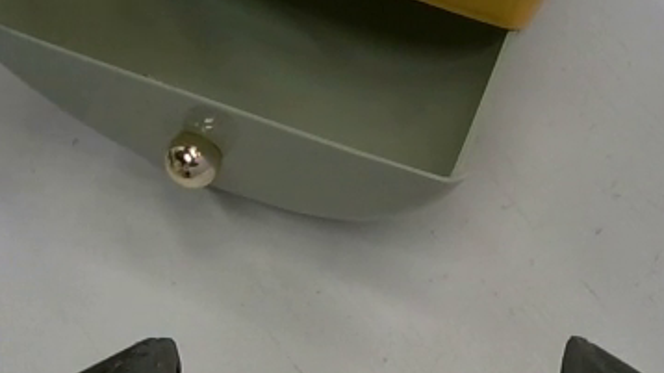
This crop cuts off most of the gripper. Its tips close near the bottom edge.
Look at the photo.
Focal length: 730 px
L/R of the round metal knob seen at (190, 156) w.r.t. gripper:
left
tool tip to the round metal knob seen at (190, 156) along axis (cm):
14
